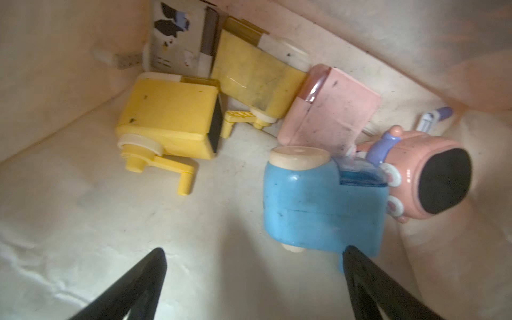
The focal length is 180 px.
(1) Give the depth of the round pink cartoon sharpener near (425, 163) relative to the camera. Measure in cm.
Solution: Close to 13.1 cm.
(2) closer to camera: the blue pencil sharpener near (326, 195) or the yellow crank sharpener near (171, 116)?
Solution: The blue pencil sharpener is closest.
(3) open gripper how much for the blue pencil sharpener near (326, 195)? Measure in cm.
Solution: Just about 8.4 cm.
